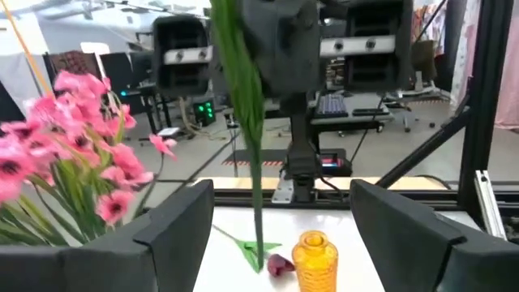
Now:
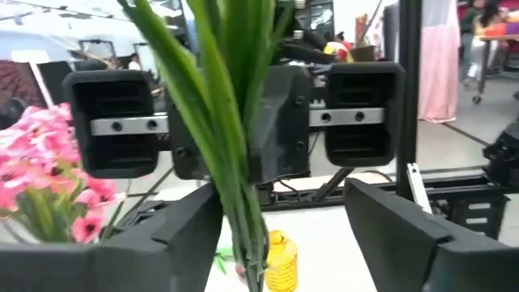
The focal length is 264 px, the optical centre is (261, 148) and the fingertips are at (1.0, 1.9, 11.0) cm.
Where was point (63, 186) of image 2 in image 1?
[88, 160]
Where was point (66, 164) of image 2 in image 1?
[94, 135]
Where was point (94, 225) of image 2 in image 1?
[120, 205]
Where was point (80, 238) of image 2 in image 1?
[105, 217]
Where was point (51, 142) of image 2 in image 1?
[80, 111]
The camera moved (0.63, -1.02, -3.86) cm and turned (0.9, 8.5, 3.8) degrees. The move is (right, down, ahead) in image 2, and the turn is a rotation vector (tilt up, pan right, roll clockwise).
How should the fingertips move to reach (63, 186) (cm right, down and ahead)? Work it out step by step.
Match in image 1: (88, 160)
Lens distortion: small
With the camera's turn undone = (88, 160) rotated by (-0.9, -8.5, -3.8) degrees = (27, 180)
Disparity in x = 27 - 63 = -36 px
Pixels from centre = 27 - 261 = -234 px
Depth = (focal length * move right - pixels from centre * move ahead) / disparity = (264 * 0.63 - (-234) * (-3.86)) / (-36) = (166.32 - 903.24) / (-36) = -736.92 / (-36) = 20.5 cm
Right of the camera ~ -15.6 cm
Down from the camera ~ 3.0 cm
Offset = (right, down, depth) - fingertips = (-15.6, 3.0, 20.5) - (1.0, 1.9, 11.0) = (-16.6, 1.1, 9.5) cm
Between the fingers? no
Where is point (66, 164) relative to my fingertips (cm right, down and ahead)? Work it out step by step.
Match in image 1: (94, 135)
Lens distortion: small
With the camera's turn undone = (94, 135) rotated by (-0.9, -8.5, -3.8) degrees = (33, 152)
Disparity in x = 33 - 66 = -33 px
Pixels from centre = 33 - 261 = -228 px
Depth = (focal length * move right - pixels from centre * move ahead) / disparity = (264 * 0.63 - (-228) * (-3.86)) / (-33) = (166.32 - 880.08) / (-33) = -713.76 / (-33) = 21.6 cm
Right of the camera ~ -16.2 cm
Down from the camera ~ 1.3 cm
Offset = (right, down, depth) - fingertips = (-16.2, 1.3, 21.6) - (1.0, 1.9, 11.0) = (-17.2, -0.6, 10.6) cm
Between the fingers? no
